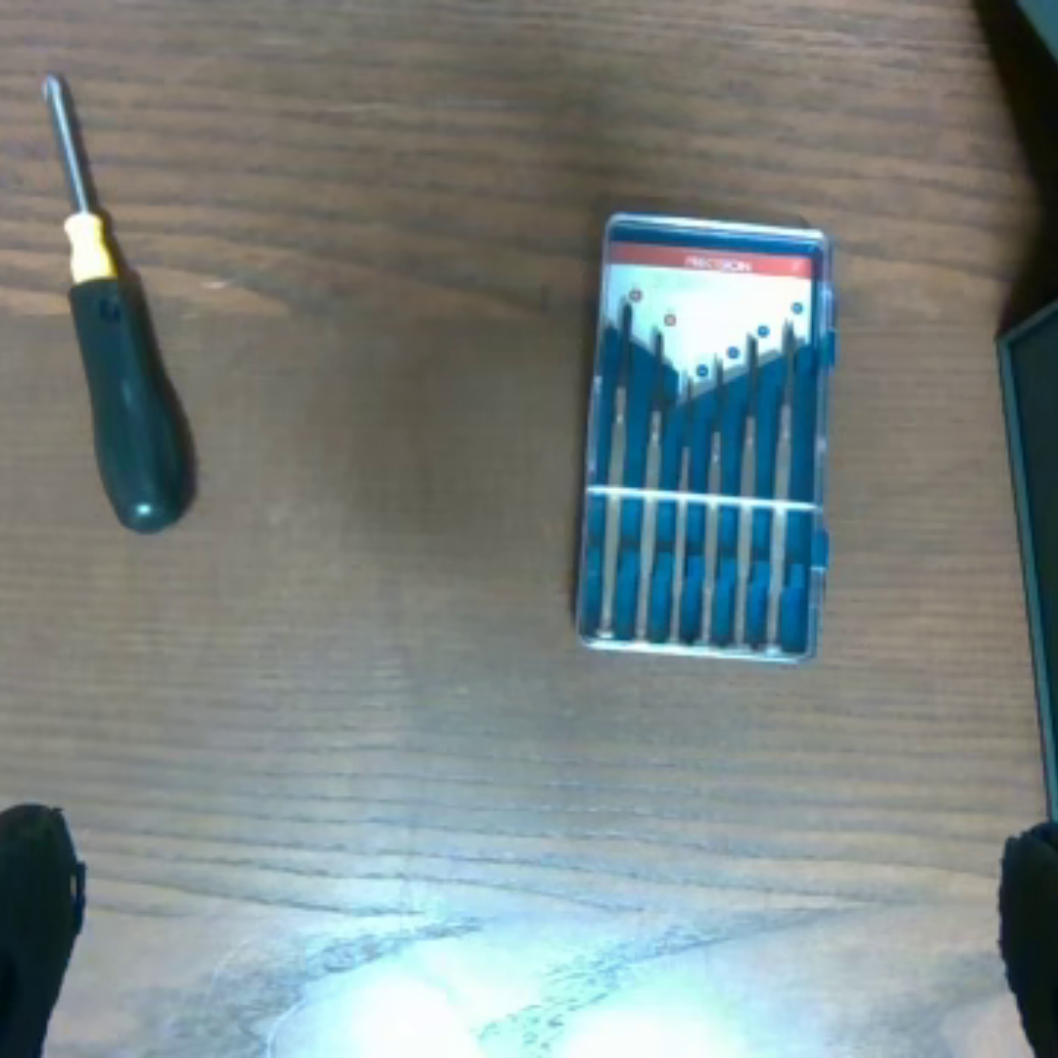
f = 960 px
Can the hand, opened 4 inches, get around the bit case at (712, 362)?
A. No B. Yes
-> B
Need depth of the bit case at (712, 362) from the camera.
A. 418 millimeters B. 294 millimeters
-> B
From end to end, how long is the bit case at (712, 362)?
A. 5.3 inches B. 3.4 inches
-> A
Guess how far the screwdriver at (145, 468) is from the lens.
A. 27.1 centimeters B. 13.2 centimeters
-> A
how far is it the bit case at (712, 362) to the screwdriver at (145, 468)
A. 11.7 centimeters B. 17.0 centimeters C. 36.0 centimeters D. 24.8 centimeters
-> B
